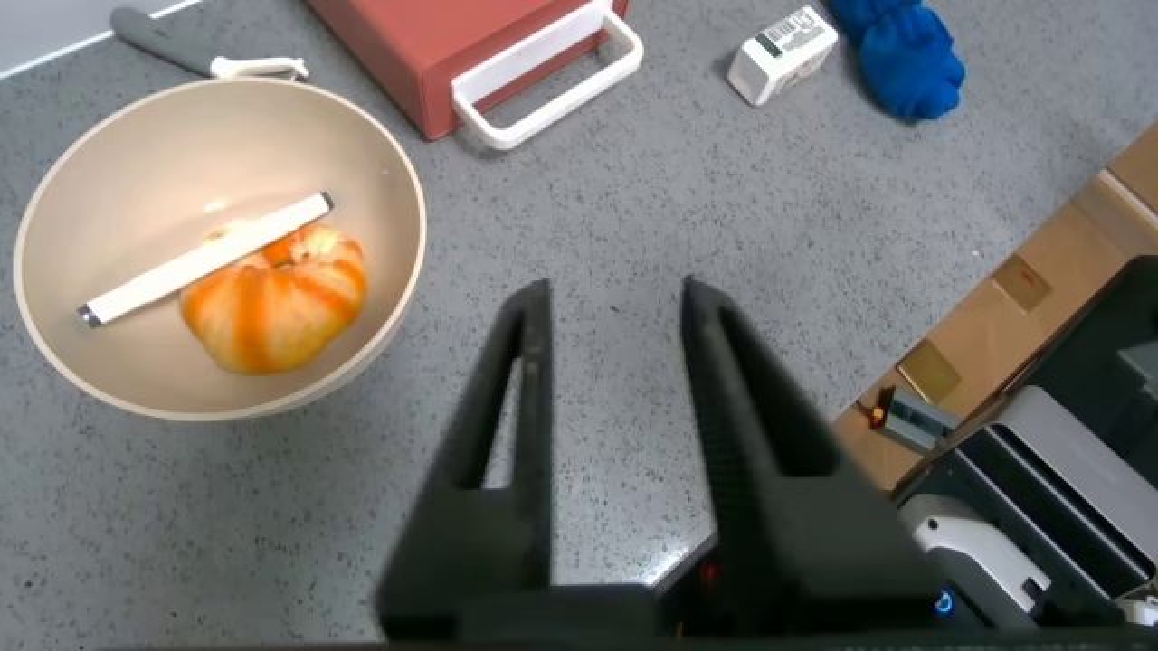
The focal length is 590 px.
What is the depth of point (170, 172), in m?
0.35
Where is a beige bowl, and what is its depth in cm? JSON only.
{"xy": [219, 150], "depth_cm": 36.0}
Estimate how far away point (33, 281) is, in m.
0.28
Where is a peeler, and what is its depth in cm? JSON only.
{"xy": [138, 29], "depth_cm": 42.7}
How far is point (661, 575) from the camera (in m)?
0.36
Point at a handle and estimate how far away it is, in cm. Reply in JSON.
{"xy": [572, 28], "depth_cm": 43.4}
